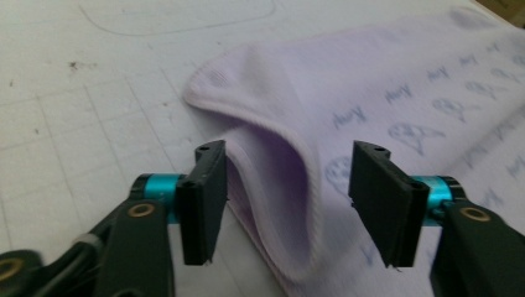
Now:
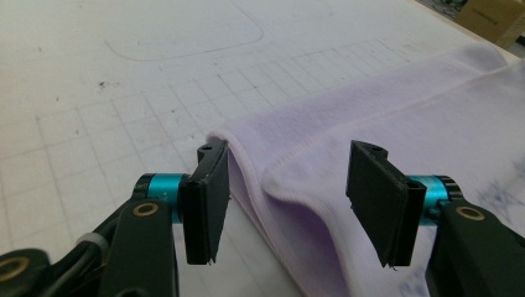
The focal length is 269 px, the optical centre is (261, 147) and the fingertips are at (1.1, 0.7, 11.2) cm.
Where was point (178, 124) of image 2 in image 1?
[172, 122]
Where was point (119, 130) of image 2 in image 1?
[94, 130]
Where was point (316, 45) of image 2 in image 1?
[336, 23]
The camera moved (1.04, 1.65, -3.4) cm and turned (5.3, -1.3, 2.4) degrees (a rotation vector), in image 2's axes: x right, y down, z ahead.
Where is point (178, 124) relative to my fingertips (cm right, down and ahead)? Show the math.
Match in image 1: (172, 122)
Lens distortion: small
Corrected for the turn = (172, 122) rotated by (-5.3, 1.3, -2.4) degrees = (179, 151)
Shift in y = 151 - 124 = 27 px
Pixels from centre = 151 - 147 = 4 px
Depth = (focal length · move down - pixels from centre · move ahead) / shift = (269 · 1.65 - 4 · (-3.4)) / 27 = (443.85 - (-13.6)) / 27 = 457.45 / 27 = 16.9 cm
Right of the camera = (x - centre x) · depth / focal length = (178 - 261) · 16.9 / 269 = -5.2 cm
Down from the camera = (y - centre y) · depth / focal length = (124 - 147) · 16.9 / 269 = -1.4 cm
Offset = (right, down, depth) - fingertips = (-5.2, -1.4, 16.9) - (1.1, 0.7, 11.2) = (-6.3, -2.1, 5.7) cm
Is that point where the fingertips would close? no
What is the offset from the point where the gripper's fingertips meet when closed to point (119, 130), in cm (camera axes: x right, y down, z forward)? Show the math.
Match in image 1: (94, 130)
Lens distortion: small
Corrected for the turn = (94, 130) rotated by (-5.3, 1.3, -2.4) degrees = (102, 162)
Shift in y = 162 - 130 = 32 px
Pixels from centre = 162 - 147 = 15 px
Depth = (focal length · move down - pixels from centre · move ahead) / shift = (269 · 1.65 - 15 · (-3.4)) / 32 = (443.85 - (-51)) / 32 = 494.85 / 32 = 15.5 cm
Right of the camera = (x - centre x) · depth / focal length = (119 - 261) · 15.5 / 269 = -8.2 cm
Down from the camera = (y - centre y) · depth / focal length = (130 - 147) · 15.5 / 269 = -1.0 cm
Offset = (right, down, depth) - fingertips = (-8.2, -1.0, 15.5) - (1.1, 0.7, 11.2) = (-9.3, -1.7, 4.3) cm
Is that point where the fingertips would close? no
